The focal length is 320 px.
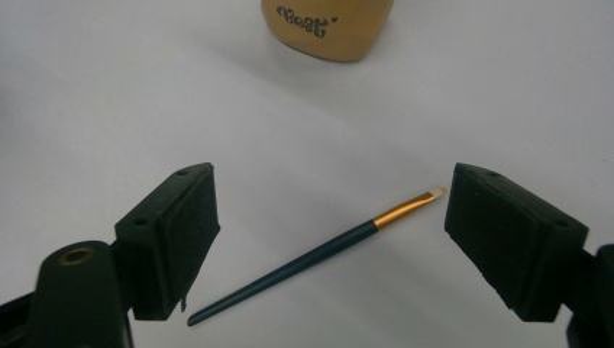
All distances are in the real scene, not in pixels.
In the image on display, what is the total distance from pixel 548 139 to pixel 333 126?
12.2 cm

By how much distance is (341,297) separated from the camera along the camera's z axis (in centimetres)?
16.0

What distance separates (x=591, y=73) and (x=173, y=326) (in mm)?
279

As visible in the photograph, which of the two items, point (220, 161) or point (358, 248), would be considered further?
point (220, 161)

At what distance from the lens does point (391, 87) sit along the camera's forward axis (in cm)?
19.7

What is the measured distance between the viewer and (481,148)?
179 mm

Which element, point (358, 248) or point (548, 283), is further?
point (358, 248)

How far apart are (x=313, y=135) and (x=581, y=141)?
151 millimetres

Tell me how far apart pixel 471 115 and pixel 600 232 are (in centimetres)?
8.7

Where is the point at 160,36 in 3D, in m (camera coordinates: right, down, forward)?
(-0.106, -0.099, 0.226)

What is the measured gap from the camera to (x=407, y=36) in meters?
0.208

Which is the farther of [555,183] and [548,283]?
[555,183]

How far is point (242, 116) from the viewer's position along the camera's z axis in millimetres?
199

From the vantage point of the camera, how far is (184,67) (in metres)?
0.215

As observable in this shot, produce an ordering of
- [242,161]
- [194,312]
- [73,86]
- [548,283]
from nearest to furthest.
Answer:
[548,283]
[194,312]
[242,161]
[73,86]

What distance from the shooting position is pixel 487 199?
8.1cm

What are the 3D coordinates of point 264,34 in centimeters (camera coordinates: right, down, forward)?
(-2.9, -9.7, 21.9)

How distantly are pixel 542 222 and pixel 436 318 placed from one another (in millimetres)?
107

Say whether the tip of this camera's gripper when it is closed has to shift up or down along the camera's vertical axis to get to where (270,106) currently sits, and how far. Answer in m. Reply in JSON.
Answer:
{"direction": "up", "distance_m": 0.049}

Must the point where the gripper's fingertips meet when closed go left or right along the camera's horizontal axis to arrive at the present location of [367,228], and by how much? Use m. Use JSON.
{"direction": "right", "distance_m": 0.023}

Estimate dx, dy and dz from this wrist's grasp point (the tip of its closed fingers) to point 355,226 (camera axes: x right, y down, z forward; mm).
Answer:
(17, 22, 56)

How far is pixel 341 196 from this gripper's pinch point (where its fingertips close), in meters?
0.066

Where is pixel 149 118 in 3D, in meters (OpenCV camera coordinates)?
(-0.102, -0.036, 0.204)

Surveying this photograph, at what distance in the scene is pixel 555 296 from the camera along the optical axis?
6.8 centimetres

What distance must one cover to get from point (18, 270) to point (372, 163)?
0.212m

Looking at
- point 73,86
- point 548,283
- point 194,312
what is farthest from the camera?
point 73,86

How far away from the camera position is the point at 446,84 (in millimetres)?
194
